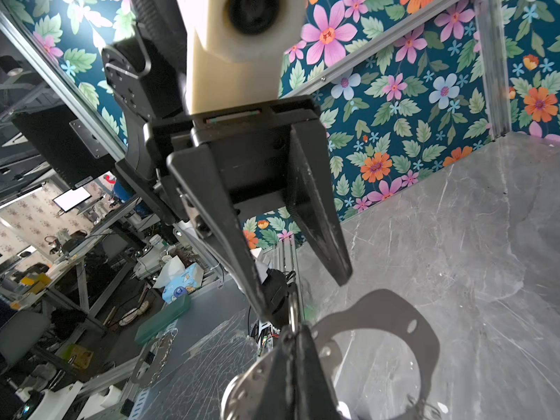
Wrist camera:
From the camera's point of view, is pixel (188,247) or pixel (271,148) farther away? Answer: pixel (188,247)
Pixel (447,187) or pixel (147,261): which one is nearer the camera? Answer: pixel (447,187)
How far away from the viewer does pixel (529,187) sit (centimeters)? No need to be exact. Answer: 48
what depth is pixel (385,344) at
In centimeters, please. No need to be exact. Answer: 42
